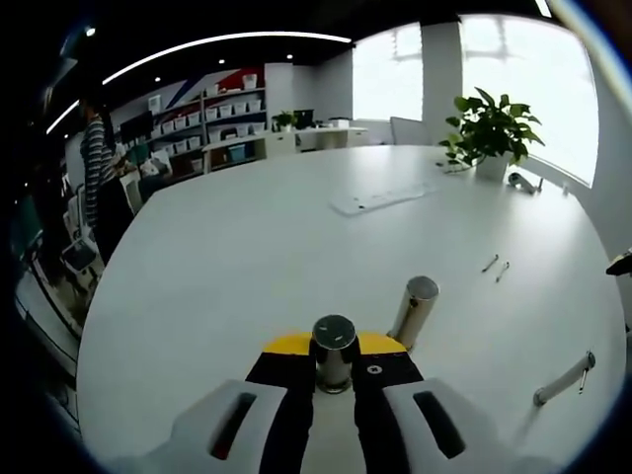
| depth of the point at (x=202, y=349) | 13.5 cm |
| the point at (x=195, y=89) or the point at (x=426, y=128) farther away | the point at (x=195, y=89) |
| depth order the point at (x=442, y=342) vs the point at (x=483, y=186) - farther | the point at (x=483, y=186) |
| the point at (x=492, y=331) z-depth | 13.8 cm |
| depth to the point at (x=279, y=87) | 403.4 cm |
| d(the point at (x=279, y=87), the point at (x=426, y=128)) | 436.3 cm |
